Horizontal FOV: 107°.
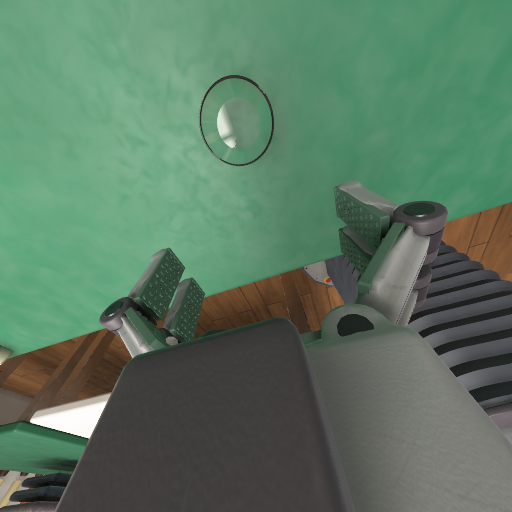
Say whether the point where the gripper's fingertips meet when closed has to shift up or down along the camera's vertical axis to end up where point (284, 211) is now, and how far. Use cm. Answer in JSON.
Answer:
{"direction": "up", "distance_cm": 7.0}

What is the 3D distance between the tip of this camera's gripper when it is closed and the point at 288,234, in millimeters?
218

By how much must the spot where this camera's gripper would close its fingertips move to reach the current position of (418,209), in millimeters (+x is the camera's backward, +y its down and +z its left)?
(66, -12, -59)

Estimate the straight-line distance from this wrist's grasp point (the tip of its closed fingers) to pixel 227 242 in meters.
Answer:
0.22

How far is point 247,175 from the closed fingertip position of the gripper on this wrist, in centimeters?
18.7

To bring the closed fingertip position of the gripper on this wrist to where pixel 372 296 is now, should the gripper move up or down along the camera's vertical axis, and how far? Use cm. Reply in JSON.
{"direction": "down", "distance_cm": 1.7}

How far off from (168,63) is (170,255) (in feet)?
0.76

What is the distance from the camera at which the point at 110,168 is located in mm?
267

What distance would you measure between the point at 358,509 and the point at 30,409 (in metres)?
1.75

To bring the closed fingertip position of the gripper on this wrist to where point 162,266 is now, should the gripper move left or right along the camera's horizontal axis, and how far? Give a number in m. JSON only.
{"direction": "left", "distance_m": 0.060}

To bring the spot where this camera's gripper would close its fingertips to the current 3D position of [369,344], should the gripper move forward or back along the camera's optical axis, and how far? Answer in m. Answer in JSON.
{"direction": "back", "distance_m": 0.095}

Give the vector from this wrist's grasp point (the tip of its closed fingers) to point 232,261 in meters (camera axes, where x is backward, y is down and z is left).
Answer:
(-0.236, 0.016, 0.048)

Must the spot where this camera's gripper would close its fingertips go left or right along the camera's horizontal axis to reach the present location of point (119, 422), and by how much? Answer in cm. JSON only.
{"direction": "left", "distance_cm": 2.0}

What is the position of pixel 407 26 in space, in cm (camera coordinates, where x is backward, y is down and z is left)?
(-20.4, -24.8, -16.4)

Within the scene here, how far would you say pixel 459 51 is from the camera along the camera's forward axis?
0.22m

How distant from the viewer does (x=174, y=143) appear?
0.25 metres

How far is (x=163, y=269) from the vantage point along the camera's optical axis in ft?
0.39

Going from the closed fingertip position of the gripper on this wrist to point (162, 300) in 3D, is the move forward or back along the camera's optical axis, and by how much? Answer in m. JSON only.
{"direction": "back", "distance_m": 0.027}

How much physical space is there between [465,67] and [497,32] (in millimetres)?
34

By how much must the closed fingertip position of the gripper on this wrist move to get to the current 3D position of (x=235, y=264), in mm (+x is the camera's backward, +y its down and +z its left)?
(-240, 22, 43)
